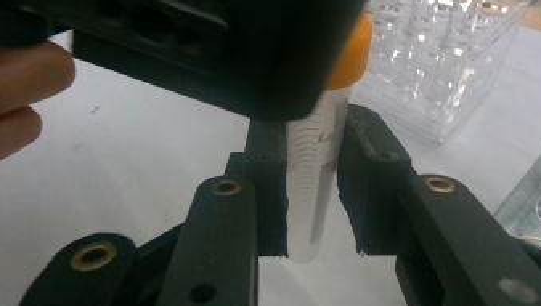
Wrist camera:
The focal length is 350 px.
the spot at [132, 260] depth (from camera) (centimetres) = 6.0
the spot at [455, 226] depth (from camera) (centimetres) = 6.1
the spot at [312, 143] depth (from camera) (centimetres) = 8.8
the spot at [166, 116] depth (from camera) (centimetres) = 27.5
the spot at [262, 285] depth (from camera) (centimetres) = 17.9
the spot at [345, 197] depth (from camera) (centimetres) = 9.3
